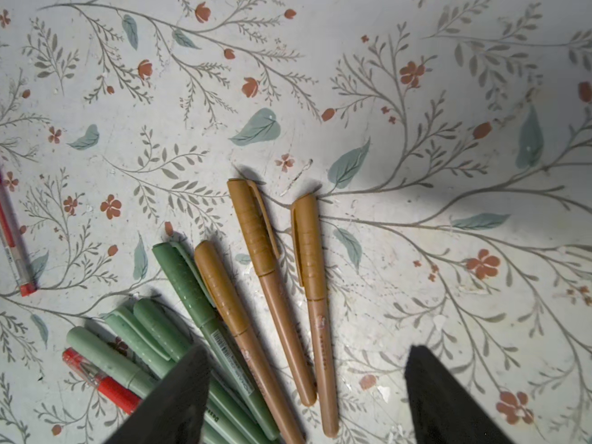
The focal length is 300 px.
[INFO] lateral correction for the ribbed gold-brown caps @ <253, 225>: Left 37 millimetres
[INFO] the ribbed gold-brown caps @ <253, 225> camera depth: 185 millimetres
